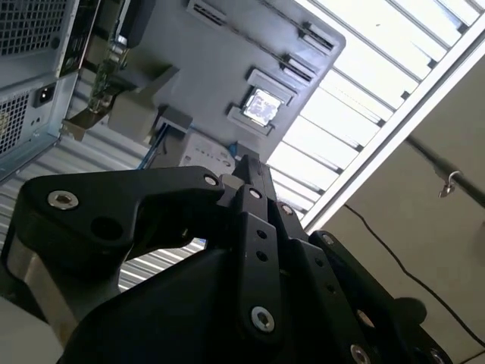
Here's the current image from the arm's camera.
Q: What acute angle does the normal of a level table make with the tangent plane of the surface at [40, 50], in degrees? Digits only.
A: 1
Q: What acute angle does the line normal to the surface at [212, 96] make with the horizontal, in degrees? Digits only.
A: 89
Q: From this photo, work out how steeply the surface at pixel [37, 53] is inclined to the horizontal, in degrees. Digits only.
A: 90
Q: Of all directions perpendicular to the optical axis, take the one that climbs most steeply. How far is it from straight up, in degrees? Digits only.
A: 59
